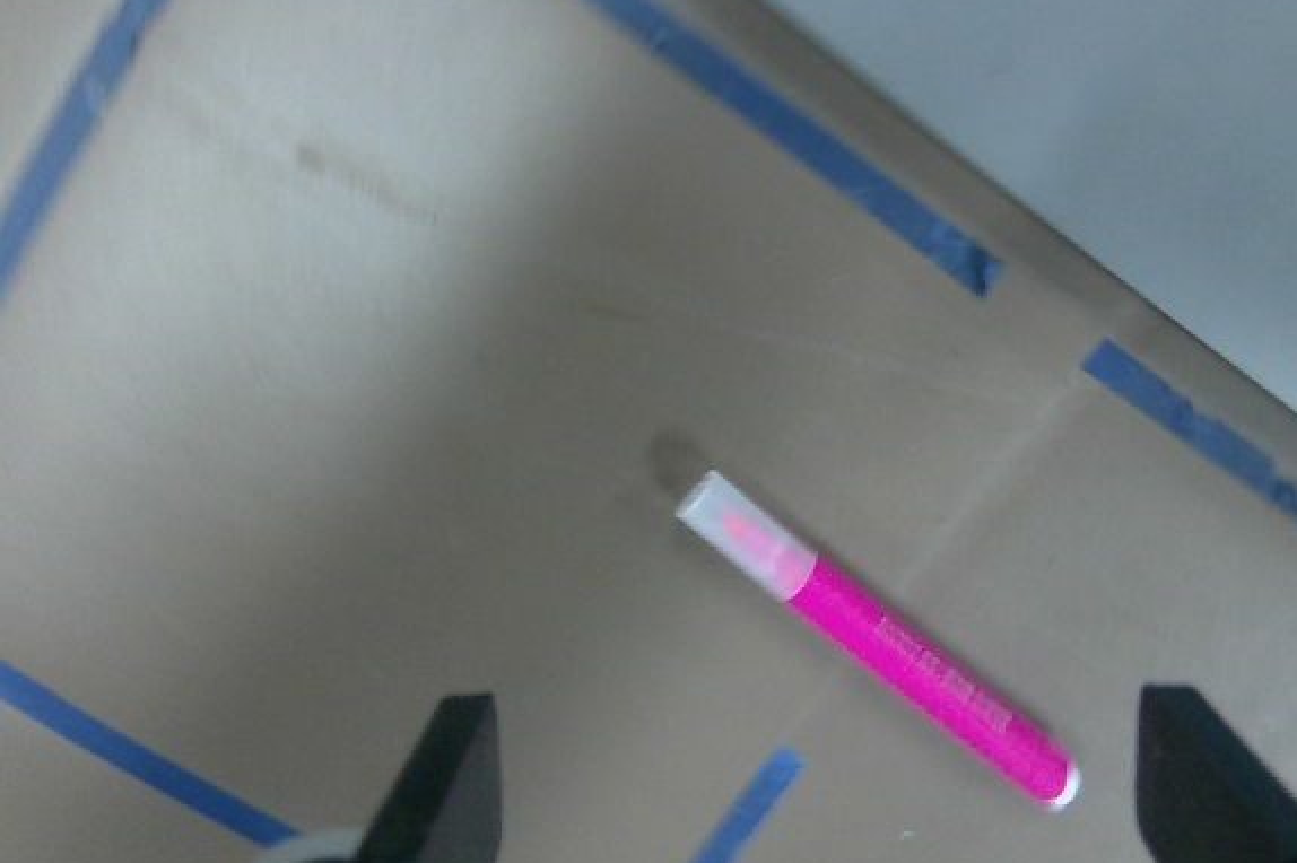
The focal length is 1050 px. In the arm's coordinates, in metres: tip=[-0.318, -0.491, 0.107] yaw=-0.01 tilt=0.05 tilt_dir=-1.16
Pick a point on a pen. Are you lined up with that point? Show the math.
Pen: at (791, 570)
Where the gripper would land: (769, 485)
Error right in the picture ≈ 0.005 m
Error up in the picture ≈ -0.019 m
Picture right, in the arm's axes = (cos(yaw), sin(yaw)) = (cos(-0.01), sin(-0.01)) = (1.000, -0.010)
Picture up, in the arm's axes = (-sin(yaw), cos(yaw)) = (0.010, 1.000)
Move = error right · picture right + error up · picture up = 0.005 · (1.000, -0.010) + (-0.019) · (0.010, 1.000) = (0.005, -0.019) m
Goal = tip + move = (-0.318, -0.491) + (0.005, -0.019) = (-0.313, -0.510) m
Distance to move = √(0.005² + (-0.019)²) = 0.01965 m
Lined up (within 0.02 m)? 0.01965 < 0.02, so yes
